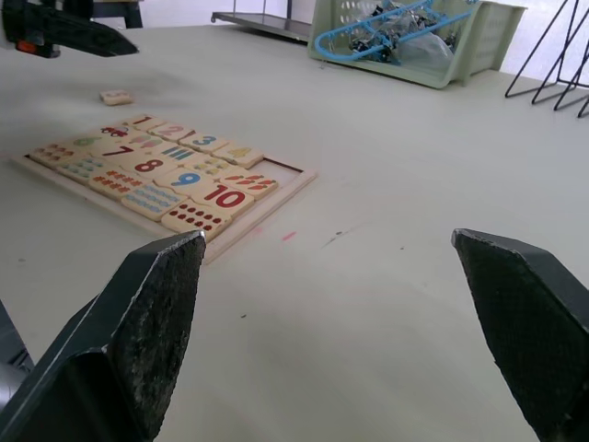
Quick check: how far is point 296,75 from point 559,288 in inches? Answer in a sentence.

My estimate is 19.9 in.

What depth does the camera see point 581,384 at in inches? Tell me briefly.

Depth: 2.3 in.

What is the distance between the camera and point 559,288 in inches? Answer in a sentence.

Point 559,288 sits about 2.6 in away.

How far does the camera sit from point 130,211 in inches? Tell me briefly.

Maybe 8.9 in.

How far is point 513,391 from me, looking through this camera in inches? Tell me briefly.

3.0 in.

Which one is farther, camera-wise: point 176,253 or point 301,249? Answer in a sentence.

The farther one is point 301,249.

Distance between point 581,384 and point 176,253 please
I need it in inches. Answer in a sentence.

That's roughly 3.2 in.

Give the depth of point 296,75 relative to the camera. I need it in inches. Answer in a sentence.

That's 20.4 in.

